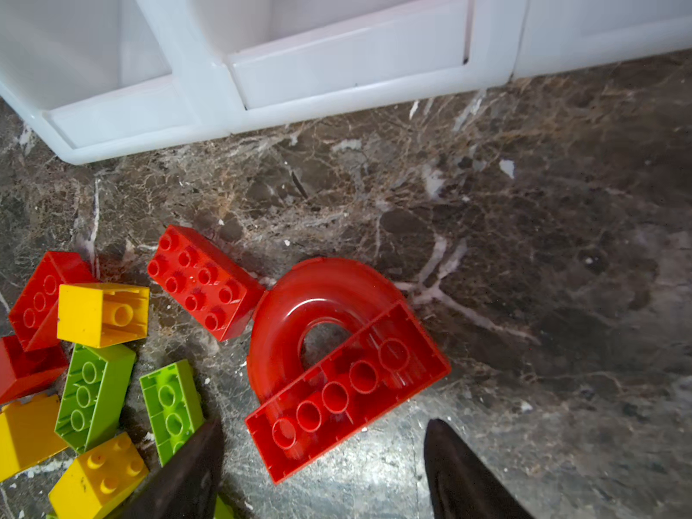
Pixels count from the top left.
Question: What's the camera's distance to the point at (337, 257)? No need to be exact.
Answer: About 15cm

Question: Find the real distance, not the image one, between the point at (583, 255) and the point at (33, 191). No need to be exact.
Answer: About 37cm

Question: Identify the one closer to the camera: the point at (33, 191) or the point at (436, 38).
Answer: The point at (436, 38)

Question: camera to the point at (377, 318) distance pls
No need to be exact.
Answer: About 12cm

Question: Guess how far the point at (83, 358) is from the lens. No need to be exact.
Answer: About 18cm

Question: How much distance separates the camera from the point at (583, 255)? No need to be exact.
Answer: About 13cm

